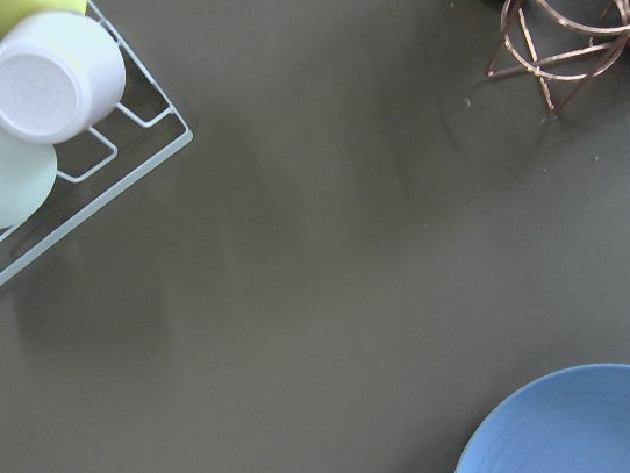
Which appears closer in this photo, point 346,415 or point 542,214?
point 346,415

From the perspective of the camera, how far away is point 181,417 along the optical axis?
14.98 inches

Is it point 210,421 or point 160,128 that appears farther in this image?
point 160,128

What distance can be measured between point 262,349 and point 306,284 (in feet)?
0.19

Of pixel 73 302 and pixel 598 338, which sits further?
pixel 73 302

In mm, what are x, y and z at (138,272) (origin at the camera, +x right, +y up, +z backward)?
(-135, -28, -413)

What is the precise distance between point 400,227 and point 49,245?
27.5 cm

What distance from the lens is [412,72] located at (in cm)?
45.1

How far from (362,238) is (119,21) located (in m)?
0.29

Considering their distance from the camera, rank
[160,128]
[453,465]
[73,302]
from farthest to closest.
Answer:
[160,128] > [73,302] > [453,465]

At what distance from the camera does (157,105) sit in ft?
1.49

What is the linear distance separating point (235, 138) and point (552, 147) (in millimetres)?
252

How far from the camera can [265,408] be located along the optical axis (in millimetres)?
380

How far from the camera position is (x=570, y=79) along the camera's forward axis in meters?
0.43

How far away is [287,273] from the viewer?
0.41m

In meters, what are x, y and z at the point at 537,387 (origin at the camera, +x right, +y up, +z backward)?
(0.147, -0.100, -0.358)

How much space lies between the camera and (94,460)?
375 millimetres

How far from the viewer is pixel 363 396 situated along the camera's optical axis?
0.38 metres

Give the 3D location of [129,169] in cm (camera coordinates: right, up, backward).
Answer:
(-15.1, 5.5, -43.9)

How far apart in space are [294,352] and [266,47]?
0.26m

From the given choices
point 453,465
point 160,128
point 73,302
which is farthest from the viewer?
point 160,128

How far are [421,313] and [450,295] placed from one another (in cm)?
2.5

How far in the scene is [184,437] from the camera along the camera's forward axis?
0.38 meters
